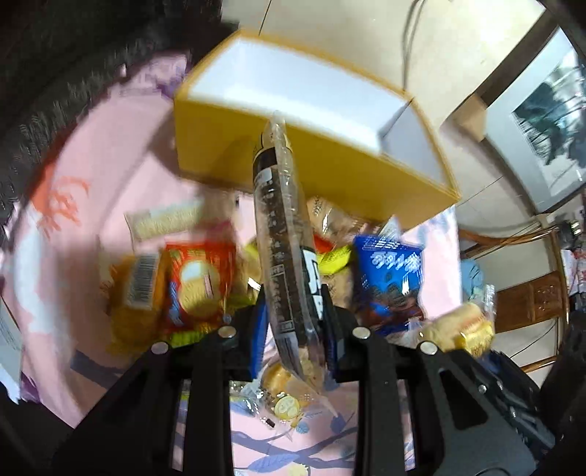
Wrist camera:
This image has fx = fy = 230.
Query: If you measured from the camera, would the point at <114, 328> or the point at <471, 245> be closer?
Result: point at <114, 328>
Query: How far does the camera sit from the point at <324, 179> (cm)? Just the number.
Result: 21.9
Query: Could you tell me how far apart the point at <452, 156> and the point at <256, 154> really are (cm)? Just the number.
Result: 61.6
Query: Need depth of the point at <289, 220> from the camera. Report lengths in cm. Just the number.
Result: 10.9
